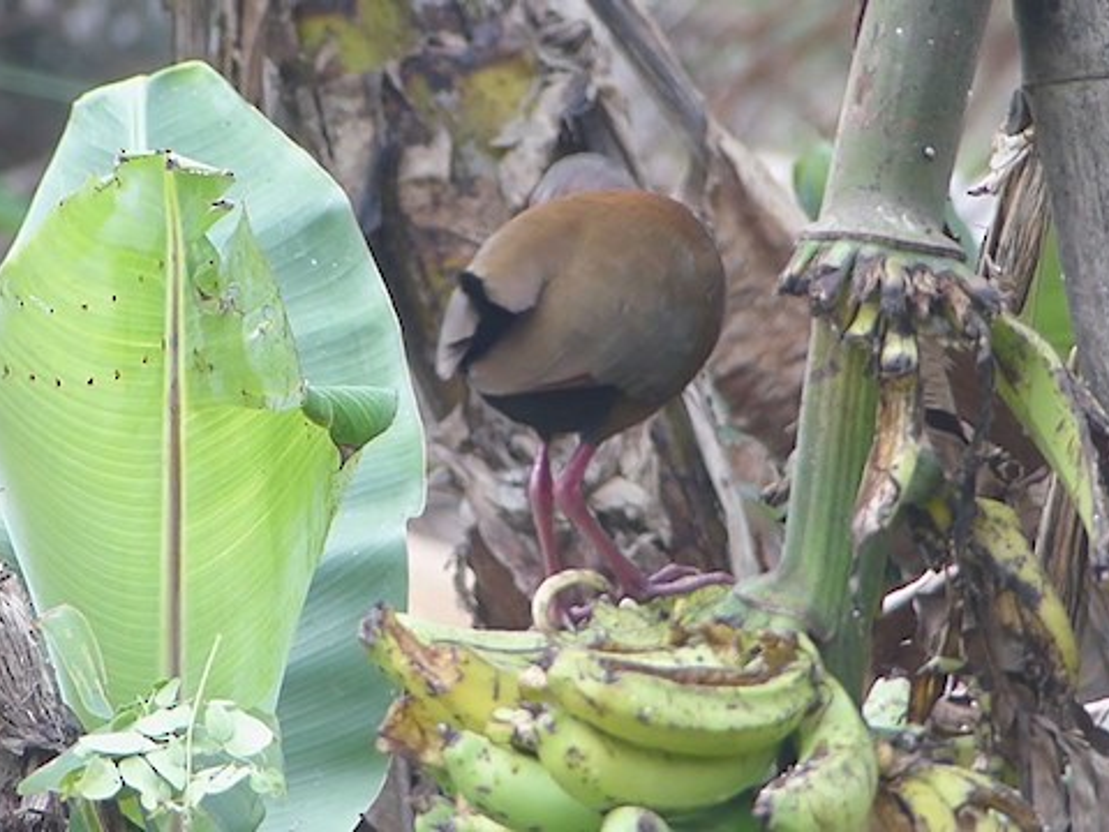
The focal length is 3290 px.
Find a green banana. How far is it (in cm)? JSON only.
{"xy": [682, 701], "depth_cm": 170.2}
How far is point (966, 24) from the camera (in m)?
1.780
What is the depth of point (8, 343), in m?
2.066
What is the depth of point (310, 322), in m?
2.389
